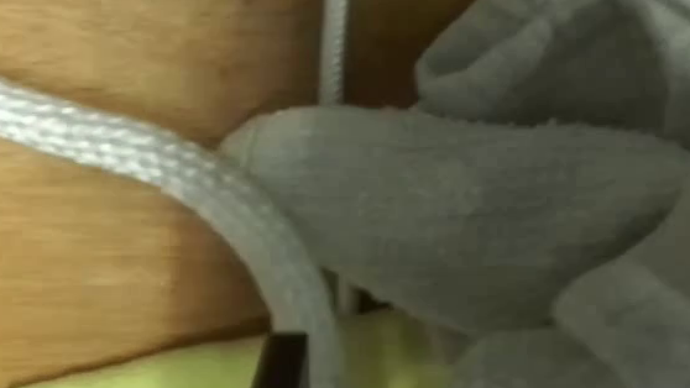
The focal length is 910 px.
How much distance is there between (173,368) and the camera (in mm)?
236

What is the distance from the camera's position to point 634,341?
170 mm

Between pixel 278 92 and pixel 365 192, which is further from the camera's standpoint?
pixel 278 92

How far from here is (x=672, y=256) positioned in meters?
0.172

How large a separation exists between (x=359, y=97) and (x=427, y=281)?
0.187ft

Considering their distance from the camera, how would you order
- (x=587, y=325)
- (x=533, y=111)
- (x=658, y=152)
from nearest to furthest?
(x=587, y=325)
(x=658, y=152)
(x=533, y=111)

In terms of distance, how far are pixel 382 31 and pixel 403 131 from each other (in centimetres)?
3.7

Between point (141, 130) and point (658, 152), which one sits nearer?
point (658, 152)

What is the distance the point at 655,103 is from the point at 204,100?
112 millimetres

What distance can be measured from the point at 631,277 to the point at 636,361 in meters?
0.017

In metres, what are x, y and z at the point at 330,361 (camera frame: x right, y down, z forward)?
(-0.003, 0.039, 0.208)

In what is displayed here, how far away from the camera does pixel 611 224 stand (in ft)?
0.635

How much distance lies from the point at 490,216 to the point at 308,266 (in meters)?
0.044

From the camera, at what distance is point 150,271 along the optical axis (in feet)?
0.779

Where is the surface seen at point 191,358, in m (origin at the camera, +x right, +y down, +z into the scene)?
(-0.040, 0.043, 0.236)

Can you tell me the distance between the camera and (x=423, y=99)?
0.224 meters

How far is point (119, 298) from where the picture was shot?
0.780 feet

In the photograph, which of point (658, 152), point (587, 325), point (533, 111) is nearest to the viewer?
point (587, 325)

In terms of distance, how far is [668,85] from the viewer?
216mm

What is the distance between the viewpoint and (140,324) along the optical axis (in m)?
0.239

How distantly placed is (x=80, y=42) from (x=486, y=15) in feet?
0.330

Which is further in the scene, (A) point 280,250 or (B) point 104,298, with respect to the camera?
(B) point 104,298

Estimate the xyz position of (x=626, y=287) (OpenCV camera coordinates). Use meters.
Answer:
(0.055, 0.018, 0.174)
